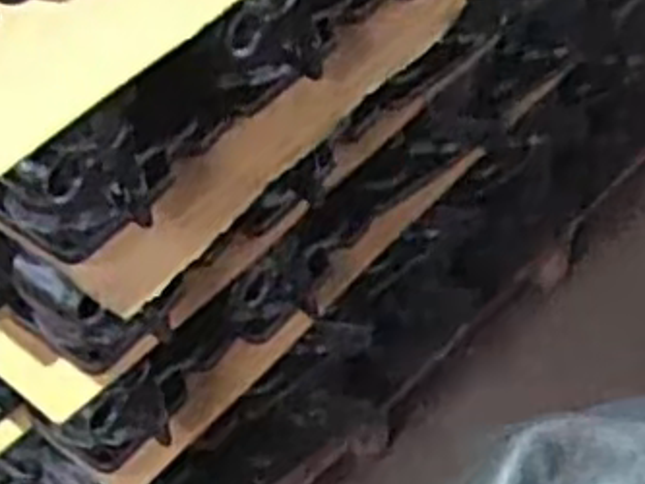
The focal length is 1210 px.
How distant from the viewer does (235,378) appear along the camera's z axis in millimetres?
1142

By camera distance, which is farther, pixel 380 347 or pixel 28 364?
pixel 380 347

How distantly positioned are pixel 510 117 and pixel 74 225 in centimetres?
61.0

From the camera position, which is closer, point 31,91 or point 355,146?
point 31,91

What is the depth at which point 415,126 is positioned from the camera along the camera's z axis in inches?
45.92

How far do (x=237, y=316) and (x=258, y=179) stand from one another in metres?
0.227

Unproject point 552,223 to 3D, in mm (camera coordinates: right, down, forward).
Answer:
(280, -23, 1518)

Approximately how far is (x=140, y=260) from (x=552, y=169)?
748 mm

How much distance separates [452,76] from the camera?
1165 millimetres

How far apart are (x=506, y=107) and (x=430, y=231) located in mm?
151

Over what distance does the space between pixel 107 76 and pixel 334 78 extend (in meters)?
0.179

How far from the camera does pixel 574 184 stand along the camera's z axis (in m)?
1.523

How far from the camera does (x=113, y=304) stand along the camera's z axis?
2.711ft

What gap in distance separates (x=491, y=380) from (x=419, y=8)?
613 millimetres

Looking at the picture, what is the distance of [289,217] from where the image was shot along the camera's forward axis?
1.028 m

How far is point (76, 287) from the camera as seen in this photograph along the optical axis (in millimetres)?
854

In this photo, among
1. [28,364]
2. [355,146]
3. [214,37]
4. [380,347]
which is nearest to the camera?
[214,37]

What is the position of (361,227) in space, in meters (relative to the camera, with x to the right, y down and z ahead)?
(0.037, -0.014, 1.197)

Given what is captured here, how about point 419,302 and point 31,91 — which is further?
point 419,302

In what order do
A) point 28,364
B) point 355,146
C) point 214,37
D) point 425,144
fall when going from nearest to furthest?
point 214,37
point 28,364
point 355,146
point 425,144

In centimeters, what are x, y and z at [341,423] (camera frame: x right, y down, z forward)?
(2.1, 20.1, 135.2)

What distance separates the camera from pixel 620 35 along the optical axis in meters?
1.440

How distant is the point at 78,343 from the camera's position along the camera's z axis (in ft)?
3.045
